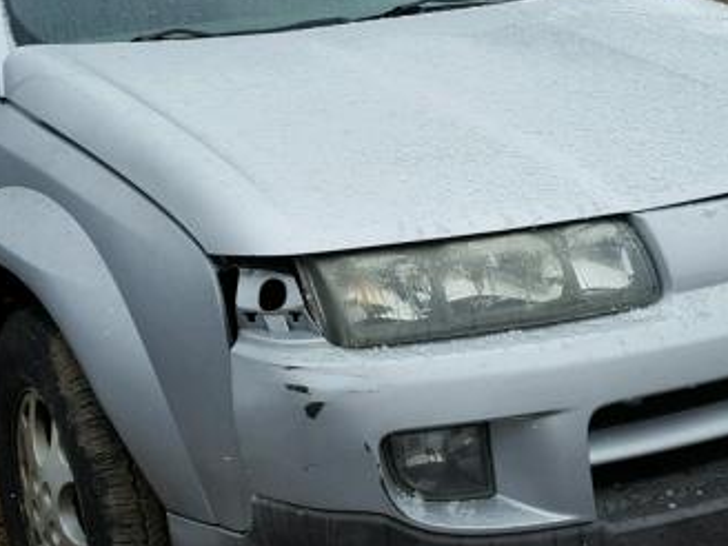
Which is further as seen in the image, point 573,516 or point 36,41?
point 36,41

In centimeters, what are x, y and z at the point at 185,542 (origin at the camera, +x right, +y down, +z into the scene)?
(-27, 41, 219)

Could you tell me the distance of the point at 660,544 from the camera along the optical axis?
201 cm

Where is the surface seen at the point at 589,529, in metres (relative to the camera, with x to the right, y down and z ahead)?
(0.31, 0.35, 1.98)

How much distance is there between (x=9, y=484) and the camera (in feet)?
9.05

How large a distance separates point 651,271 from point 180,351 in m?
0.70

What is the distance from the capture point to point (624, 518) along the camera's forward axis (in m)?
2.01

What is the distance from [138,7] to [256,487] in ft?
4.08

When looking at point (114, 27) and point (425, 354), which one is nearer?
point (425, 354)

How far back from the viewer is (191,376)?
6.81 feet

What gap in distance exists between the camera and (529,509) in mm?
1979

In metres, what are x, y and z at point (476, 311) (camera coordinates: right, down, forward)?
(0.16, 0.05, 2.01)

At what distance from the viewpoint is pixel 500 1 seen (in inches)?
126

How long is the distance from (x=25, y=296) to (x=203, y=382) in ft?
2.14

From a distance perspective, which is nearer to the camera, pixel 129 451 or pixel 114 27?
pixel 129 451

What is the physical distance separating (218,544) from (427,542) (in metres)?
0.35

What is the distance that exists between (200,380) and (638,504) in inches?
25.6

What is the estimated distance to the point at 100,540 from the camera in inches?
91.8

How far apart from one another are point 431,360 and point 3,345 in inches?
39.3

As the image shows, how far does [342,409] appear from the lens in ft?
6.31

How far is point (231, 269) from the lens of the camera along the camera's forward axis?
6.71ft
